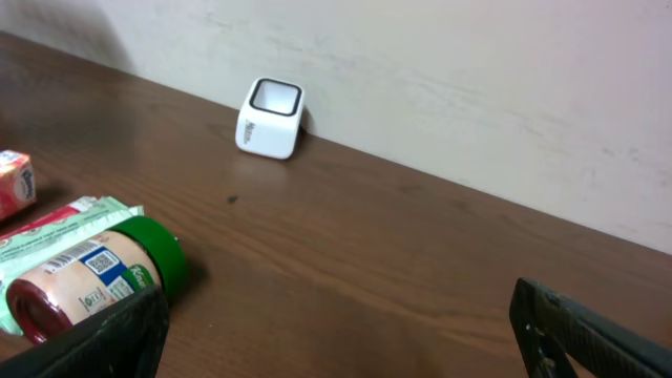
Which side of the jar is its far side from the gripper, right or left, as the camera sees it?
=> left
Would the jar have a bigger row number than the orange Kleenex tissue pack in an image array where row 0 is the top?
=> yes
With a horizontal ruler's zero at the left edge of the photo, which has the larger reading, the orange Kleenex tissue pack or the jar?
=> the jar
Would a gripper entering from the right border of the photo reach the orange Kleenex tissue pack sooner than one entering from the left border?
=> no
